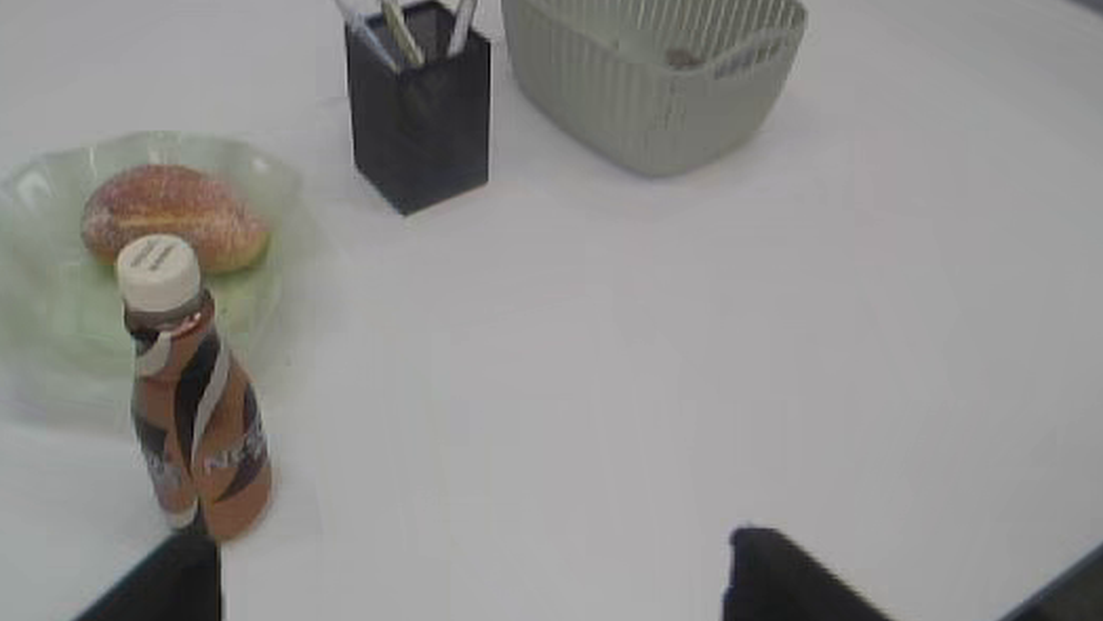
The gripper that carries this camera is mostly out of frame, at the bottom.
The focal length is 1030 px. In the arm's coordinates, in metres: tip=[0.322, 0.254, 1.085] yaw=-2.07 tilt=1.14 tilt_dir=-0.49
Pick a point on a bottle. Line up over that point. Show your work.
Bottle: at (198, 413)
Spot straight below the gripper: below the picture
Offset right in the picture ≈ -0.117 m
Offset up in the picture ≈ 0.231 m
Picture right, in the arm's axes = (cos(yaw), sin(yaw)) = (cos(-2.07), sin(-2.07)) = (-0.479, -0.878)
Picture up, in the arm's axes = (-sin(yaw), cos(yaw)) = (0.878, -0.479)
Move = offset right × picture right + offset up × picture up = -0.117 × (-0.479, -0.878) + 0.231 × (0.878, -0.479) = (0.259, -0.008) m
New position = tip + move = (0.322, 0.254) + (0.259, -0.008) = (0.581, 0.246) m
Distance to move = √(0.259² + (-0.008)²) = 0.259 m
Lined up to begin with (within 0.02 m)? 0.259 ≥ 0.02, so no
